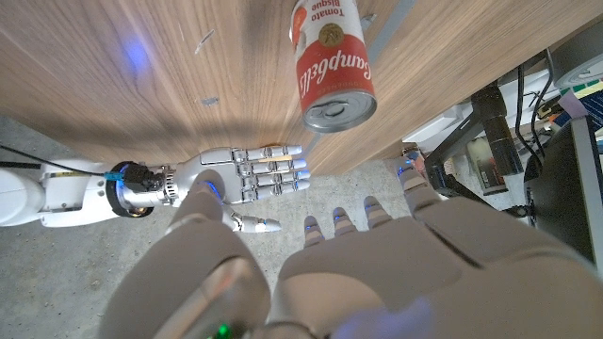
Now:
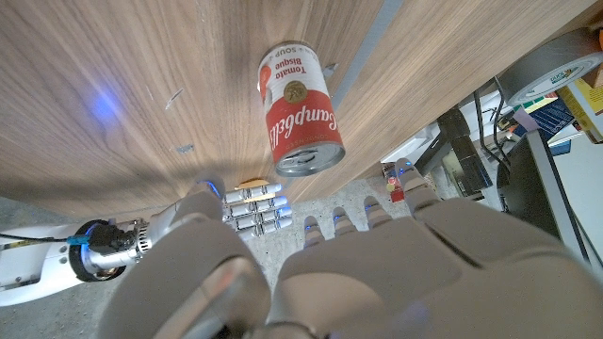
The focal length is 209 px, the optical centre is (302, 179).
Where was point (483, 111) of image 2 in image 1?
[525, 94]
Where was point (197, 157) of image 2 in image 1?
[220, 113]
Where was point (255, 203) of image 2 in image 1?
[275, 163]
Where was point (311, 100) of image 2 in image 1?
[347, 45]
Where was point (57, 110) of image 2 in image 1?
[93, 43]
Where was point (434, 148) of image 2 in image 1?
[463, 129]
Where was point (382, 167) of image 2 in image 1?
[401, 148]
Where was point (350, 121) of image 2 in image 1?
[379, 86]
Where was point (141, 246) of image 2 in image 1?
[168, 190]
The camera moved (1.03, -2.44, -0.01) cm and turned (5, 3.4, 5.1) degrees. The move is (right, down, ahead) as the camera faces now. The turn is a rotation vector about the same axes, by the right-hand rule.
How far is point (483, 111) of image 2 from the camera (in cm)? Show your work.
Match in image 1: (525, 94)
Lens distortion: small
Without the rotation = (525, 94) rotated by (-5, -3.4, -5.1) degrees = (487, 102)
Disparity in y = 102 - 111 = -9 px, too small to triangulate
Depth by eye ≈ 54.9 cm
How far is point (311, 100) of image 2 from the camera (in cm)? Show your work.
Match in image 1: (347, 45)
Lens distortion: small, but non-square pixels can throw off triangulation
Depth by eye ≈ 17.7 cm
